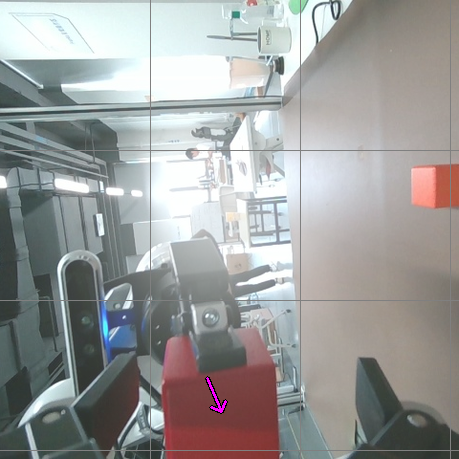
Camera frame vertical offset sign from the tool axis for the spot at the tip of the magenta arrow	down
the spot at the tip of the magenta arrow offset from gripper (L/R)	left 1.1 centimeters
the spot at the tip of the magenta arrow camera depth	15.2 centimeters
